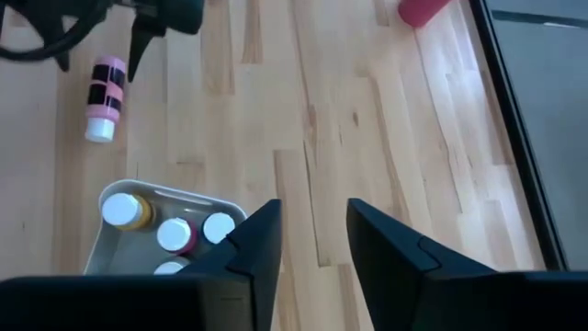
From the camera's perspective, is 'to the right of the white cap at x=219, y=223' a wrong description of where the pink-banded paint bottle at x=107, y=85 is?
yes
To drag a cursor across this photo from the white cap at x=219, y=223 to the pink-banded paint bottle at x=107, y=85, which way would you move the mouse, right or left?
left
